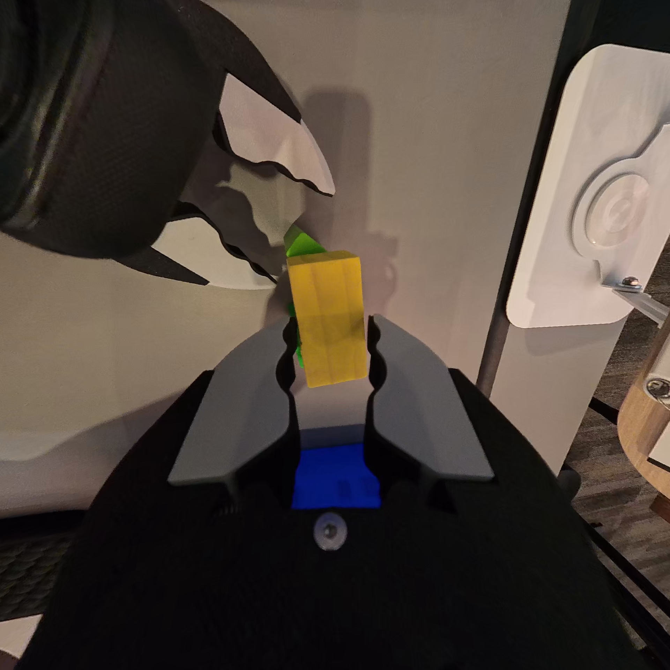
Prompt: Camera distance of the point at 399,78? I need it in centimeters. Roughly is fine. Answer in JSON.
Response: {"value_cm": 20}

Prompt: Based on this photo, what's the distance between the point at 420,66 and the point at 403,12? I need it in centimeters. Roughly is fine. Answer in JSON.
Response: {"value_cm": 3}

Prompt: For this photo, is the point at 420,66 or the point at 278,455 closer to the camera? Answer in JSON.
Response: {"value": "point at 278,455"}

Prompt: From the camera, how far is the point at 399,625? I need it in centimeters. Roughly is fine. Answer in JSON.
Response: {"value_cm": 4}

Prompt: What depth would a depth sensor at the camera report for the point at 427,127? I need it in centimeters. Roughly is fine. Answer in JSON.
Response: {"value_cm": 21}

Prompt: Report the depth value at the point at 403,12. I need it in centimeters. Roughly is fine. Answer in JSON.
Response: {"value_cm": 18}

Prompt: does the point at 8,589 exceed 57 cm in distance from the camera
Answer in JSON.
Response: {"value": false}

